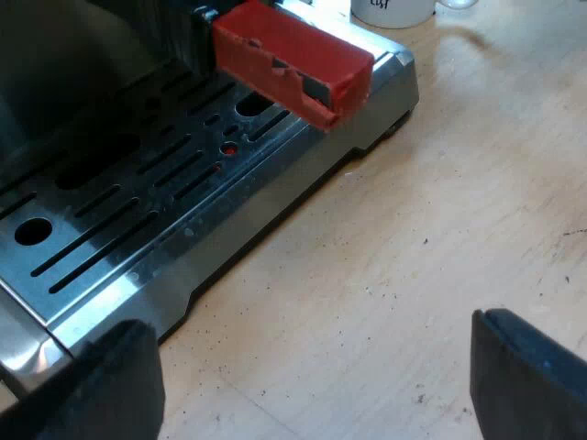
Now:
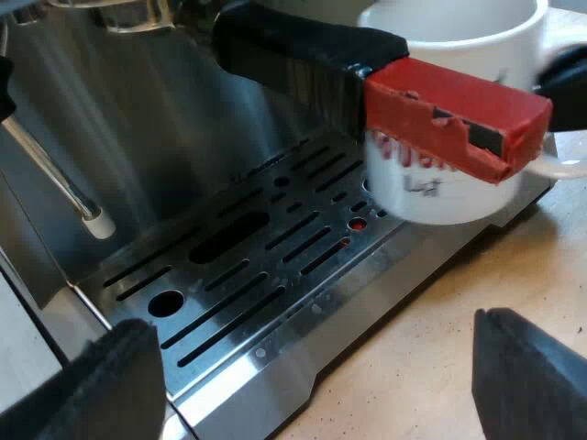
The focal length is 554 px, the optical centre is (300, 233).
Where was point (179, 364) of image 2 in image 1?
[50, 291]
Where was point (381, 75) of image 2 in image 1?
[227, 19]
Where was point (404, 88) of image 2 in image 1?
[248, 35]
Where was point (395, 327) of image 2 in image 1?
[267, 245]
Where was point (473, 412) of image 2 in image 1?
[333, 316]
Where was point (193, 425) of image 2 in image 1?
[68, 346]
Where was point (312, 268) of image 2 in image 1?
[185, 192]
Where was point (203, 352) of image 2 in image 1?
[75, 278]
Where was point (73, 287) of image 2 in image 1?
out of view
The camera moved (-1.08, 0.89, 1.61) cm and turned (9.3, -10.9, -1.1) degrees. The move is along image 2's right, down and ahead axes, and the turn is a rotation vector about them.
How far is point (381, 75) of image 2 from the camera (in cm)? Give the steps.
Match in image 1: (227, 19)
Lens distortion: small
Corrected for the turn = (227, 19) rotated by (-9.3, 10.9, 1.1) degrees = (337, 118)
Shift in x = 337 - 381 = -44 px
Pixels from centre = 337 - 300 = 37 px
Depth = (focal length × move right - pixels from centre × move ahead) / shift = (554 × (-1.08) - 37 × 1.61) / (-44) = (-598.32 - 59.57) / (-44) = -657.89 / (-44) = 15.0 cm
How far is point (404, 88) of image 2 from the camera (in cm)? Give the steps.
Match in image 1: (248, 35)
Lens distortion: small
Corrected for the turn = (248, 35) rotated by (-9.3, 10.9, 1.1) degrees = (357, 132)
Shift in x = 357 - 404 = -47 px
Pixels from centre = 357 - 300 = 57 px
Depth = (focal length × move right - pixels from centre × move ahead) / shift = (554 × (-1.08) - 57 × 1.61) / (-47) = (-598.32 - 91.77) / (-47) = -690.09 / (-47) = 14.7 cm
